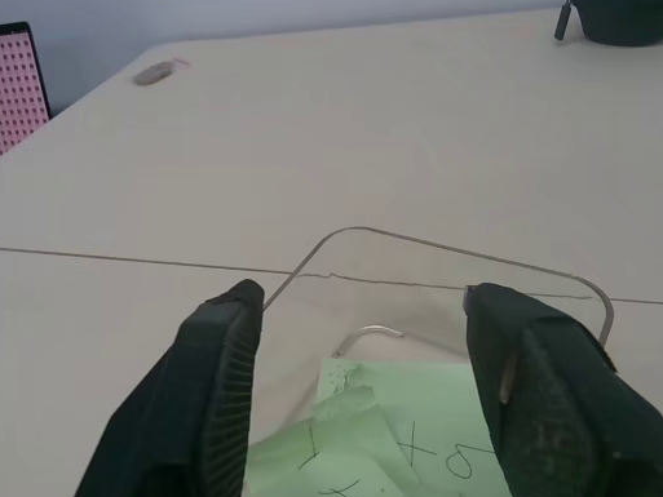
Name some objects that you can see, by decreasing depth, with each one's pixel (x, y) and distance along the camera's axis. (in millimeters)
1. small gray object: [157, 72], 592 mm
2. green paper note: [352, 422], 180 mm

